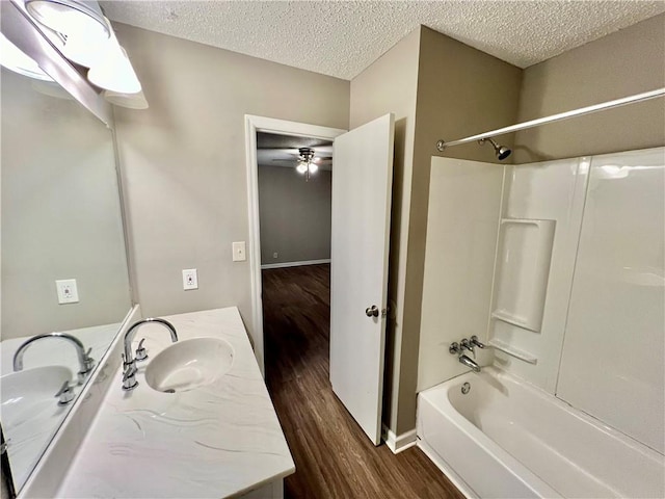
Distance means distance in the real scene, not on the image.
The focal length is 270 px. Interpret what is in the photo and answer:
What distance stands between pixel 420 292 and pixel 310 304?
106 inches

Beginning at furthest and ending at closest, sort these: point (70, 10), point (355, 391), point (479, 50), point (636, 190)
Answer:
point (355, 391) > point (479, 50) > point (636, 190) > point (70, 10)

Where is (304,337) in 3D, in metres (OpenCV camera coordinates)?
(-0.31, 1.00, 3.08)

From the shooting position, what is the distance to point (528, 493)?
1114 millimetres

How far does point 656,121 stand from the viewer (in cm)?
124

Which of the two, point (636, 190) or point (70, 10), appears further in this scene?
point (636, 190)

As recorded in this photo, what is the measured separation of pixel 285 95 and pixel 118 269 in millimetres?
1390

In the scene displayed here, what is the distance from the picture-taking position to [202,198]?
1.61m

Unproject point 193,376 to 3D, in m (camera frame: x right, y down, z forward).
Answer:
(-0.70, 0.64, 1.36)

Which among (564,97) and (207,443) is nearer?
(207,443)

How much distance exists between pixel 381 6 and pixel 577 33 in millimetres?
1023

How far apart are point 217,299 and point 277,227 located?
4.54m

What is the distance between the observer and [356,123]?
189cm

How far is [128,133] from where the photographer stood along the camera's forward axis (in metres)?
1.41

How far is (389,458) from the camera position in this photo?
5.32ft

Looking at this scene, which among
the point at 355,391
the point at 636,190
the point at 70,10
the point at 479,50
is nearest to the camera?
the point at 70,10

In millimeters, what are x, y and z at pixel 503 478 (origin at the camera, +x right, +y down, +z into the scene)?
(771, 1034, 1216)

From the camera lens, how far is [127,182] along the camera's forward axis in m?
1.44

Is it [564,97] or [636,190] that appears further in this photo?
[564,97]

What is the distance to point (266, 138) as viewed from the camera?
352cm

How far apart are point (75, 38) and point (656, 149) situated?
2.31m

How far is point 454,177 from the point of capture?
1.54 m

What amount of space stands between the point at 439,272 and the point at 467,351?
676 mm
